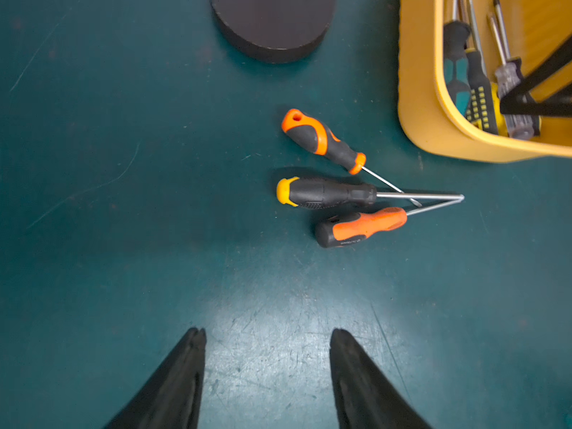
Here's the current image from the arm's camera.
Q1. How far into the scene is pixel (285, 248), counting from the camera in centimeters? No need to be exact. Return JSON.
A1. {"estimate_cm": 21}

Q2. How distant is pixel (285, 248) from pixel (333, 209) in centimeters? No need to be exact. Return JSON.
A2. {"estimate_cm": 6}

Q3. Which one is less deep in the scene, pixel (516, 23) or pixel (303, 188)? Return JSON.
A3. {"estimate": "pixel (303, 188)"}

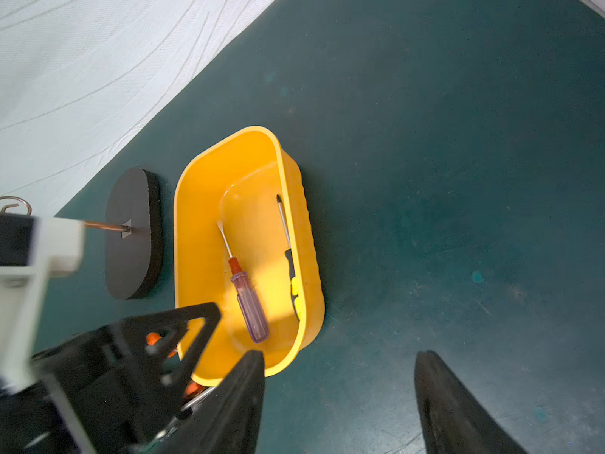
Q4. How far into the scene is pixel (264, 39), counting from the camera in centimeters? No need to be exact. Return JSON.
A4. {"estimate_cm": 43}

Q5. How distant is pixel (409, 209) from pixel (507, 250) in centimeters? No need to be exact. Return JSON.
A5. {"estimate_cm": 10}

Q6. Which one is less deep in the scene, pixel (409, 209) or pixel (507, 250)? Return JSON.
A6. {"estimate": "pixel (507, 250)"}

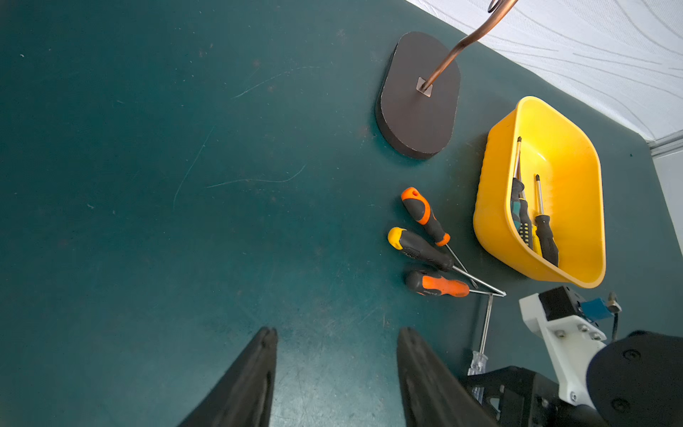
Q7. How far into the scene is pixel (150, 25), counting from the camera in centimeters? No need to be exact. Return JSON.
A7. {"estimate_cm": 27}

Q8. How distant is pixel (548, 110) from pixel (150, 25) in centimeters? No need to be exact. Return JSON.
A8. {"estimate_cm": 54}

Q9. Which one is less deep in the scene, pixel (542, 409) or pixel (469, 253)? Return JSON.
A9. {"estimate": "pixel (542, 409)"}

